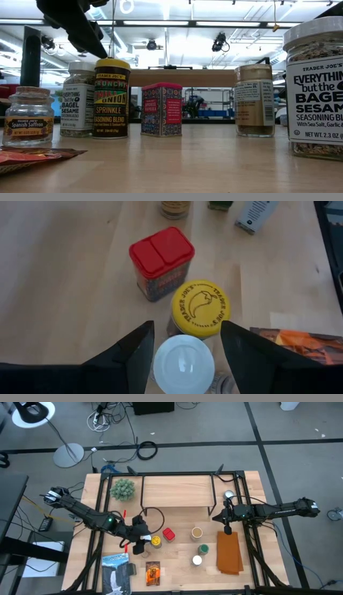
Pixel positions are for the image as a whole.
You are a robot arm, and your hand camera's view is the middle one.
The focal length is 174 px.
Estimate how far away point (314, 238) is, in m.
0.32
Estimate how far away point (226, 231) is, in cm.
31.1
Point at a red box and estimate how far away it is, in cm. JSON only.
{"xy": [161, 262], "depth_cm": 18.1}
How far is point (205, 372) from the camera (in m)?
0.12
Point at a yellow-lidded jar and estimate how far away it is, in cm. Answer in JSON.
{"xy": [200, 307], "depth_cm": 14.0}
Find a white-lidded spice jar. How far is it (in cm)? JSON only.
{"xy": [184, 365], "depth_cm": 12.4}
